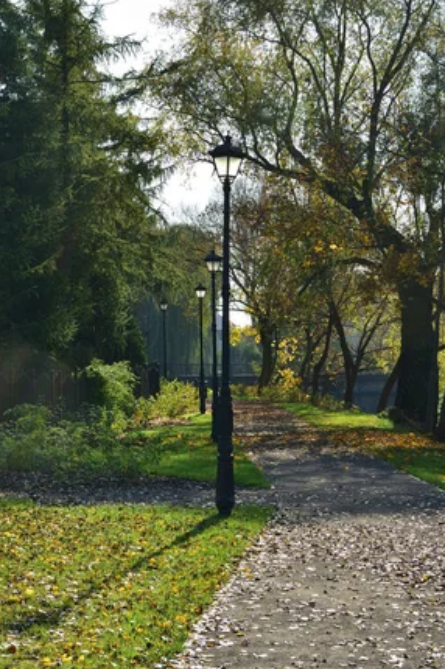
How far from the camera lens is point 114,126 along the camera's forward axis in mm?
36838

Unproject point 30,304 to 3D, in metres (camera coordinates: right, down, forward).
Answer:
(-5.58, -0.88, 34.02)

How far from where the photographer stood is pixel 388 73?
34.2 metres

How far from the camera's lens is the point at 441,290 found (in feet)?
108

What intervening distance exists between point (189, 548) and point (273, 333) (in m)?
52.7

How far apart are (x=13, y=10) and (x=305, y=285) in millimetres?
11699

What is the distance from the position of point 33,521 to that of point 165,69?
24337mm

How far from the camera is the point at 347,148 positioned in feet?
106

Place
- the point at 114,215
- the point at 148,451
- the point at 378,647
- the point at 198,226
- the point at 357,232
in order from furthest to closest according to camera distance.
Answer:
the point at 198,226 > the point at 114,215 > the point at 357,232 > the point at 148,451 > the point at 378,647

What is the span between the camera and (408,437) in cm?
3222

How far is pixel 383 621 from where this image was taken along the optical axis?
10.5 metres

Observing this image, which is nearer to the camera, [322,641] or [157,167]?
[322,641]

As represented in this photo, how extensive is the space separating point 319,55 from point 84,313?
11209 mm

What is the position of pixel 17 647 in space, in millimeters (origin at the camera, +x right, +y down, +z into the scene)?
(-1569, 2404, 9002)

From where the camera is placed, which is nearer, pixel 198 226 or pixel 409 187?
pixel 409 187

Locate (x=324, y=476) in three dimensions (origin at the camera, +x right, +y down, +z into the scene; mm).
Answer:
(1995, 2786, 22921)

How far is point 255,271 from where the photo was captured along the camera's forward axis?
206 ft

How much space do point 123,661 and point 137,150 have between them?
3040 cm

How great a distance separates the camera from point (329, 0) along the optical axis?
3447cm

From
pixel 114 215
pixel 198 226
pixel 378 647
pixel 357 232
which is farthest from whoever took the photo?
pixel 198 226

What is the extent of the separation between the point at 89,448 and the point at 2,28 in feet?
50.3

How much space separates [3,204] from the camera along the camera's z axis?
33.4 metres
